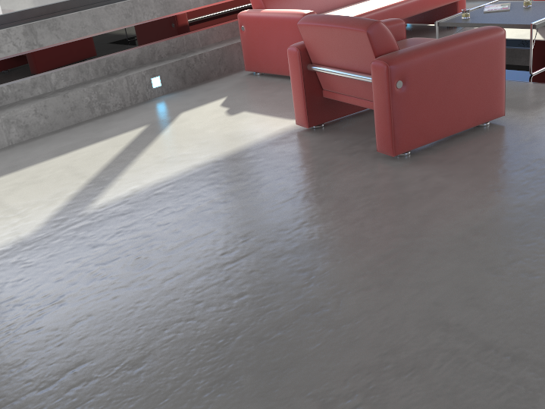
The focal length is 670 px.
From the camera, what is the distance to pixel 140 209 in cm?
427

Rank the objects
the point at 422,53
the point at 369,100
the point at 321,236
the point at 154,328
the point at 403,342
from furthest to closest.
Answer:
the point at 369,100 > the point at 422,53 > the point at 321,236 > the point at 154,328 > the point at 403,342

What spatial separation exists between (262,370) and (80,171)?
304 cm

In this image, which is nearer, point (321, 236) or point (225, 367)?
point (225, 367)

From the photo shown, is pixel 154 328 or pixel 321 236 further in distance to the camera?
pixel 321 236

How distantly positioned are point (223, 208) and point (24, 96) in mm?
3261

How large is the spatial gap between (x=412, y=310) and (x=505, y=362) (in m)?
0.47

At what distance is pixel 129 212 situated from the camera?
14.0 ft

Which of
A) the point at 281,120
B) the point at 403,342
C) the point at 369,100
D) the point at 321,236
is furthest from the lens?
the point at 281,120

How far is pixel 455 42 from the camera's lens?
441cm

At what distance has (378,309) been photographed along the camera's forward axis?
114 inches

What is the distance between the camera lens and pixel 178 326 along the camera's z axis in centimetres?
298

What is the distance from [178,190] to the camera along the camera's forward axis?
14.7ft

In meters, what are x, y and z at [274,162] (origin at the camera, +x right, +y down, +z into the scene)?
(0.01, -0.30, 4.74)

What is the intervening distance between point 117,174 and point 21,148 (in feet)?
4.91

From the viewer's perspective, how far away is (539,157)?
165 inches

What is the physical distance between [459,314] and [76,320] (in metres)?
1.73

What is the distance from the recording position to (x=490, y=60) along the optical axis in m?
4.59

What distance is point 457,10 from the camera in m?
7.93

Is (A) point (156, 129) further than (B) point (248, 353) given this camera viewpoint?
Yes

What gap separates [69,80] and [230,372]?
482 centimetres

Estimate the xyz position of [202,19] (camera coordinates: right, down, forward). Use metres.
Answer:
(-0.79, -2.07, 7.53)

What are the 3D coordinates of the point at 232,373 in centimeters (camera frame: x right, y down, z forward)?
(-16, 66, 262)
